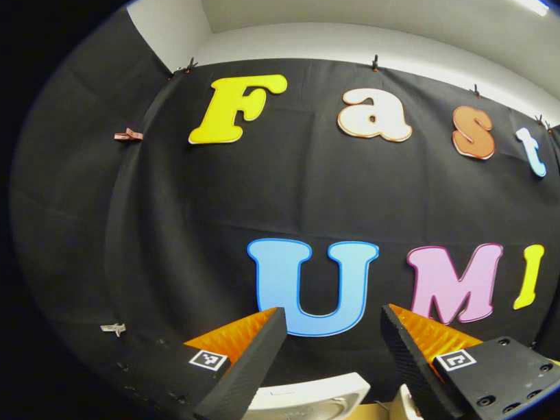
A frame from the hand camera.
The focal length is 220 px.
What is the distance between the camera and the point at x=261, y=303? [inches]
It's about 20.4 in away.
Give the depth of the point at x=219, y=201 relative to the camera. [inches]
The depth is 23.4 in.
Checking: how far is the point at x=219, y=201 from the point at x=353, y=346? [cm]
Around 57.0 cm, point to point.
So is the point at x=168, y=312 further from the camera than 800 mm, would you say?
no
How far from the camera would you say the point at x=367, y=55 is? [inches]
I'd estimate 26.6 in.
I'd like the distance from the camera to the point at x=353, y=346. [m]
Roughly 0.449 m.
